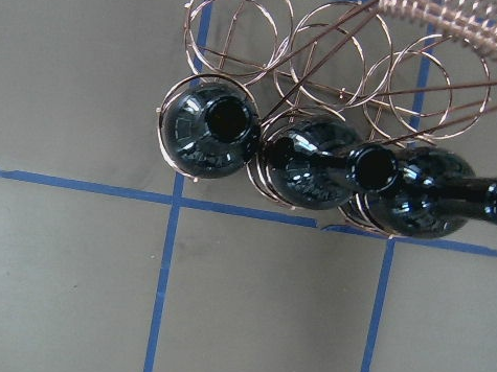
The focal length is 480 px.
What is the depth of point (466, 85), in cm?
50.4
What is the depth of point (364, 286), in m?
0.528
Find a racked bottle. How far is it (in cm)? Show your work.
Location: (318, 161)
Edge pixels: (310, 118), (342, 203)
Size in pixels = sqrt((342 - 310)^2 + (203 - 118)^2) = 91 px
Actual size ≈ 6.8 cm
Depth = focal length * actual size / size in pixels = 480 * 6.8 / 91 = 35.9 cm
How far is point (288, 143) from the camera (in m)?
0.357
